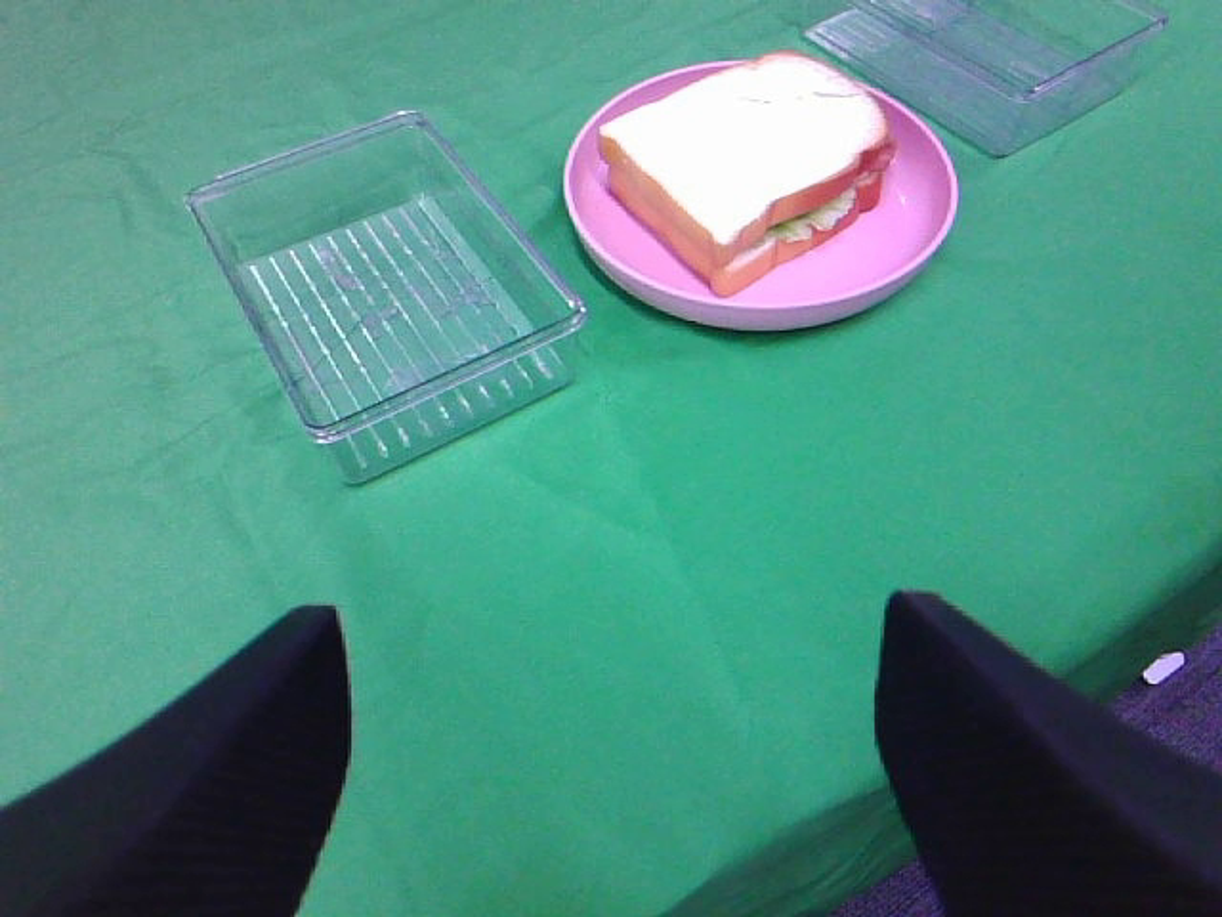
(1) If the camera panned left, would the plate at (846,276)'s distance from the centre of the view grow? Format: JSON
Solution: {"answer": "yes"}
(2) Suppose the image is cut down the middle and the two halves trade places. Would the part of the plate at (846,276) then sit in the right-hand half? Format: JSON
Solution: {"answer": "no"}
